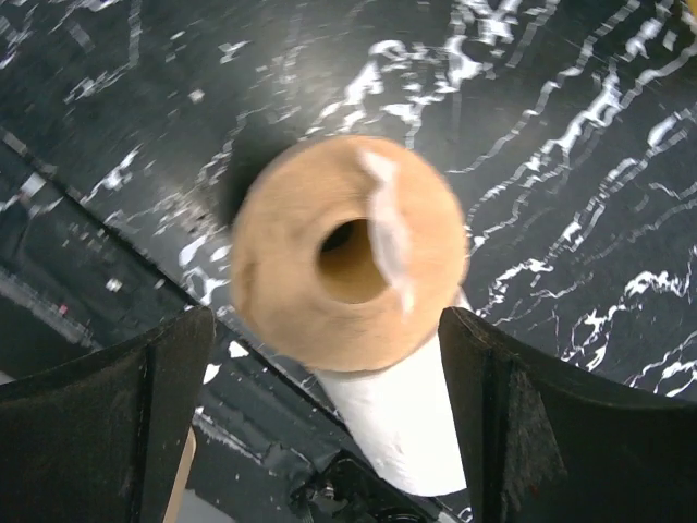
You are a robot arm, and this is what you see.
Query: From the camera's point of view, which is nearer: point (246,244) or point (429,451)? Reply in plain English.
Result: I'd say point (246,244).
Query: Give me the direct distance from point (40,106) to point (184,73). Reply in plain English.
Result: I'd say 8.4 centimetres.
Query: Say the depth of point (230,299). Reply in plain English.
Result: The camera is 29.9 centimetres from point (230,299).
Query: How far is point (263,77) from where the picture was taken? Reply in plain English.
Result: The depth is 26.4 centimetres.
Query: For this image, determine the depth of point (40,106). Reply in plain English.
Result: It's 24.5 centimetres away.
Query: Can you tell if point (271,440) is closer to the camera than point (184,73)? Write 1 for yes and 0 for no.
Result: 0
